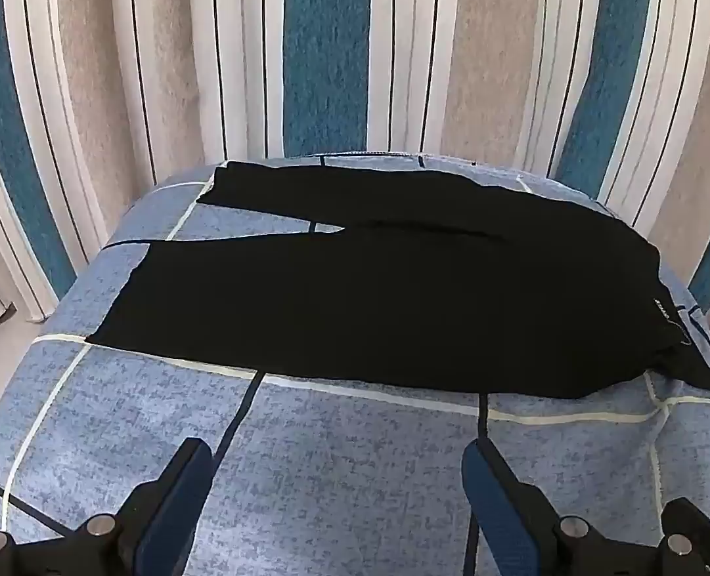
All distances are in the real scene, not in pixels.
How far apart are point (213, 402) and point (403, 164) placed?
456 millimetres

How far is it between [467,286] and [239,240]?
226 mm

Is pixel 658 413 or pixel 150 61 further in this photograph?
pixel 150 61

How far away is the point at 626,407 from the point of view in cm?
24.9

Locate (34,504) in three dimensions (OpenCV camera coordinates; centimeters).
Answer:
(-20.7, 13.4, 17.1)

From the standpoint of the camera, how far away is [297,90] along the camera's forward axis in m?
0.574

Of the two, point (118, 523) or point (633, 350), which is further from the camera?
point (633, 350)

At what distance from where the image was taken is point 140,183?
675 mm

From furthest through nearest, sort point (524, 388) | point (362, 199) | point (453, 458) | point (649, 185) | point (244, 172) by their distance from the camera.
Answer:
1. point (649, 185)
2. point (244, 172)
3. point (362, 199)
4. point (524, 388)
5. point (453, 458)

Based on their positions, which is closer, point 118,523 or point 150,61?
point 118,523

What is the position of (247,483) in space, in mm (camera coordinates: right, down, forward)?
(-61, 110, 205)

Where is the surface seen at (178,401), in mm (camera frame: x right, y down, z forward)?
(-119, 74, 246)

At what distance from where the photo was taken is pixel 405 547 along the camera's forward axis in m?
0.180

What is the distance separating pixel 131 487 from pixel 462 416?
21.3cm

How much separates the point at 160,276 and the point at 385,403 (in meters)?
0.241

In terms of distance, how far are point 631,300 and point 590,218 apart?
189 millimetres

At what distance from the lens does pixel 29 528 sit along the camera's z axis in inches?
6.21

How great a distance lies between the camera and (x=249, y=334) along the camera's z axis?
0.294 meters

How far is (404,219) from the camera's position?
0.436 m

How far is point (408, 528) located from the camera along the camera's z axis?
0.618 ft

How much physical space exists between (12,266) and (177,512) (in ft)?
3.361

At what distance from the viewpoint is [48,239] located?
0.655 metres

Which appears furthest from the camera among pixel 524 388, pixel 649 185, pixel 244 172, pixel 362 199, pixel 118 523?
pixel 649 185
